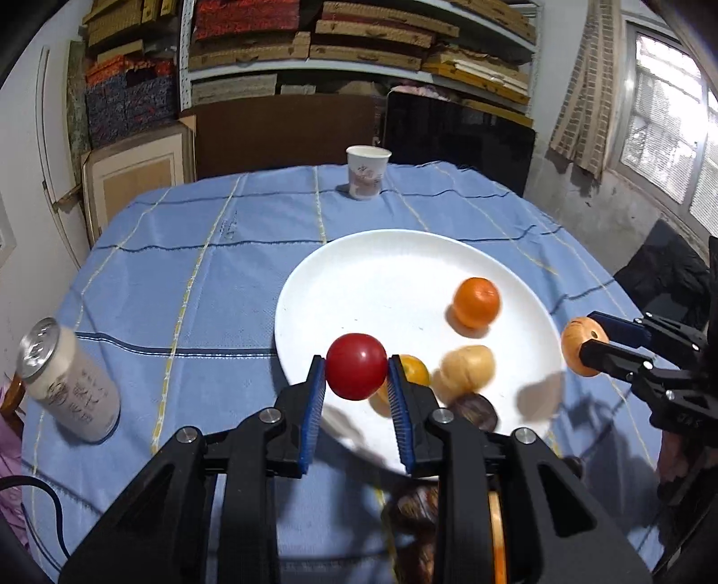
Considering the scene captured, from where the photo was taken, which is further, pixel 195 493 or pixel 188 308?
pixel 188 308

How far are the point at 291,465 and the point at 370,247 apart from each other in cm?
25.0

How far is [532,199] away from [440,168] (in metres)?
1.308

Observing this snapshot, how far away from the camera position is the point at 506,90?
41.07 inches

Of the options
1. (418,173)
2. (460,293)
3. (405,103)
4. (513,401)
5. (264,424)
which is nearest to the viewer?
(264,424)

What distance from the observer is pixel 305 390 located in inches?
3.75

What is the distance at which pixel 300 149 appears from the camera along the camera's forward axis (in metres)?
1.105

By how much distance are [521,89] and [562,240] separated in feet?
4.527

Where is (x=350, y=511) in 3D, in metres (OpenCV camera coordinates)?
(-0.003, 0.133, 0.133)

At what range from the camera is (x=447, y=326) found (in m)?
0.247

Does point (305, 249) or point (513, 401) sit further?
point (305, 249)

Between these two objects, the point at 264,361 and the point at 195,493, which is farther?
the point at 264,361

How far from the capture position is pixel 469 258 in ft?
0.966

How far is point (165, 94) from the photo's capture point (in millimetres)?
783

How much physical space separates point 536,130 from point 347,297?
5.995 feet

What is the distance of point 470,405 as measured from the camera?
6.40 inches

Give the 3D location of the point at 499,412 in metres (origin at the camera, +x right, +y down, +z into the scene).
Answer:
(0.114, 0.092, 0.183)

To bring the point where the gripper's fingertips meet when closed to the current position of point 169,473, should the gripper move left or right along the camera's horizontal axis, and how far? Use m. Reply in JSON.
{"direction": "left", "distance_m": 0.050}

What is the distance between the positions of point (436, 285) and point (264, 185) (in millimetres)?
374

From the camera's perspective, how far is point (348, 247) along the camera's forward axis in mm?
278

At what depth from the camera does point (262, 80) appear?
0.895 metres

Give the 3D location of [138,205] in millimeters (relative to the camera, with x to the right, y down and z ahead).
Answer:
(-419, -174, 390)

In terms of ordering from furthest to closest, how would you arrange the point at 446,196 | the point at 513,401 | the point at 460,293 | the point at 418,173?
the point at 418,173
the point at 446,196
the point at 460,293
the point at 513,401

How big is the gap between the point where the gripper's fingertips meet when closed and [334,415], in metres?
0.048

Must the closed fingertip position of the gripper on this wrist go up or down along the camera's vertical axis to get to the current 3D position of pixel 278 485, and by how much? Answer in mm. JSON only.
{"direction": "down", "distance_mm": 86}

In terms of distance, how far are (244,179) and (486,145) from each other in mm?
1320

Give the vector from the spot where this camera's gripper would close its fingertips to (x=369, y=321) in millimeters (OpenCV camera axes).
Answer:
(12, -13, 111)
